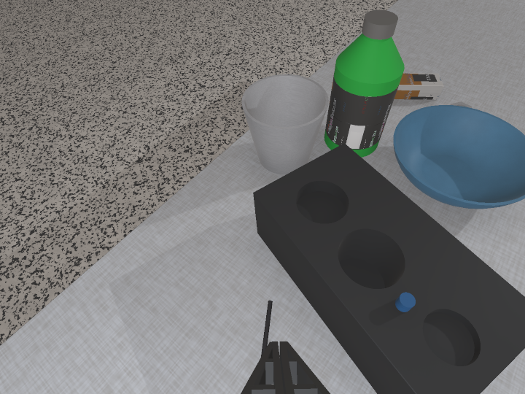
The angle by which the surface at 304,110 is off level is 80 degrees.
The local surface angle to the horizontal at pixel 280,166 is 81 degrees.
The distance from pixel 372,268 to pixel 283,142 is 6 in.
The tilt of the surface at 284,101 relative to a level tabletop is 80 degrees.
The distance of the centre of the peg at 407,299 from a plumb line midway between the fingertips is 4 in.
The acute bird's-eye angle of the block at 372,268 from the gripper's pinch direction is 58 degrees.
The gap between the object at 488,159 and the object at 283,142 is 3 in.
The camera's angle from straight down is 36 degrees.
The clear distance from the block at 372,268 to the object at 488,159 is 2 in.
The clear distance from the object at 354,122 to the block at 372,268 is 2 in.
